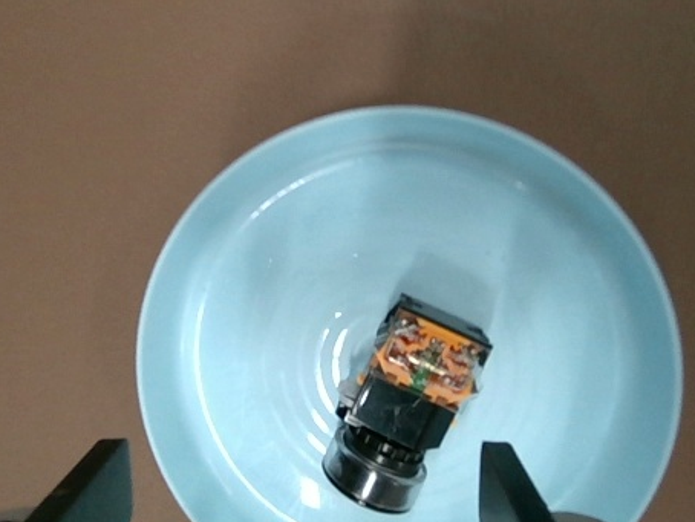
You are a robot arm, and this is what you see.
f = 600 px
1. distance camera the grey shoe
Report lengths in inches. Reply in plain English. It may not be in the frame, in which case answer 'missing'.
missing
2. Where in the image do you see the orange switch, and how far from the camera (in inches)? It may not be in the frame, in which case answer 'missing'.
407,406, 7.6 in
